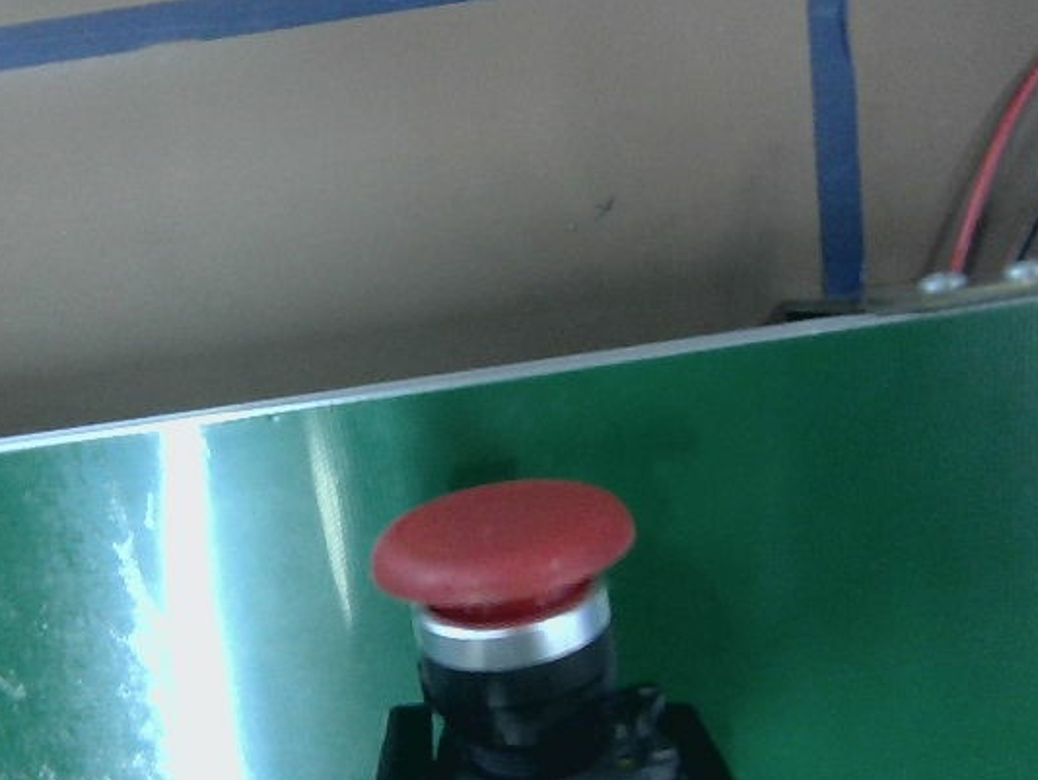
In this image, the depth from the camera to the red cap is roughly 0.143 m.
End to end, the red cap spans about 0.043 m.
